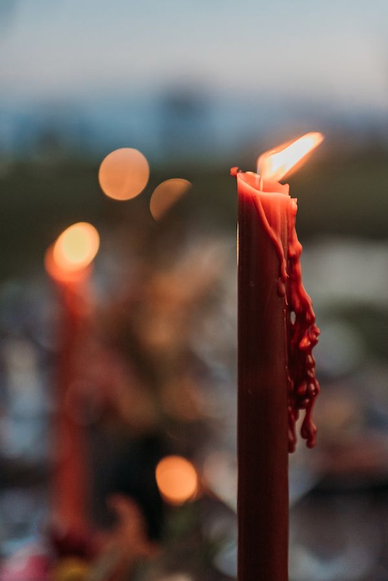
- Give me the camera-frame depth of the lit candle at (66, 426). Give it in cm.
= 58.3
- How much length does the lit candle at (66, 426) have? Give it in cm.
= 18.0
